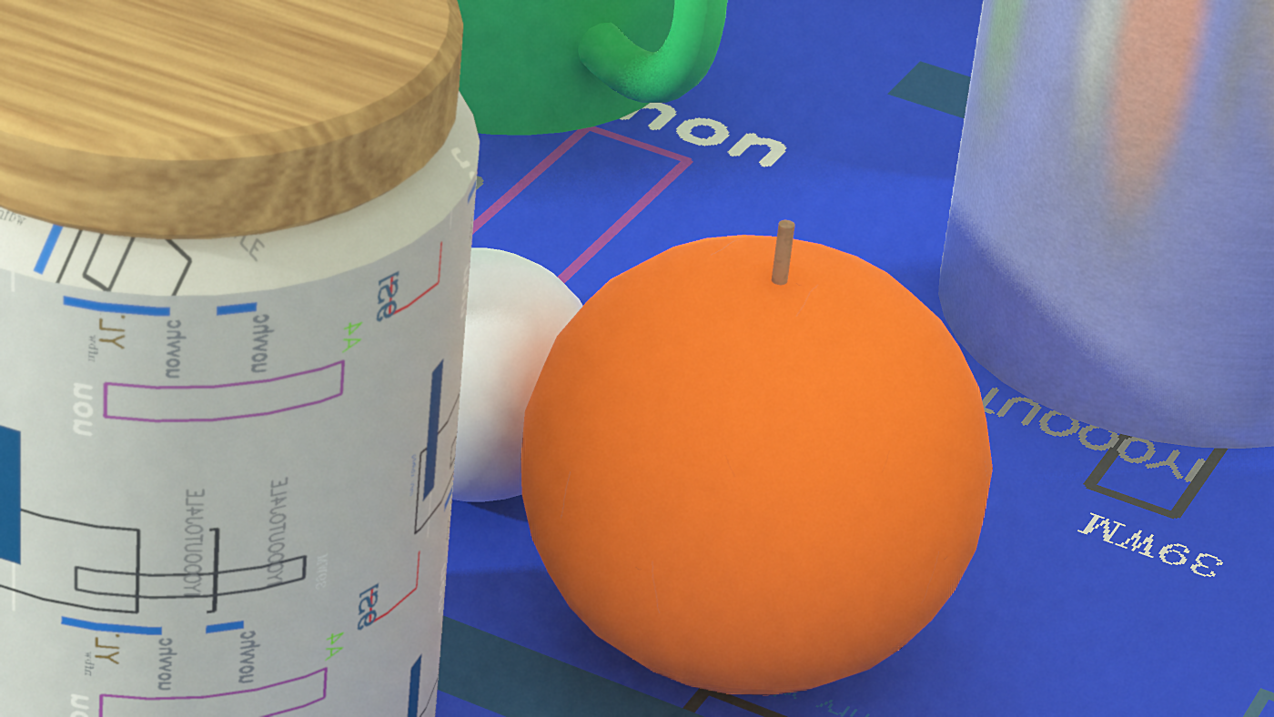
Q: Is pixel (480, 18) located more distant from the camera compared to pixel (145, 400)? True or false?
A: true
Q: What's the distance to pixel (806, 95) from the camera position? Answer in inches.
A: Looks like 30 inches.
Q: Distance of pixel (541, 664) from the lens? Answer in inches.
A: Close to 23 inches.
Q: What's the camera depth reading for pixel (368, 14)? Answer in inches.
A: It's about 20 inches away.
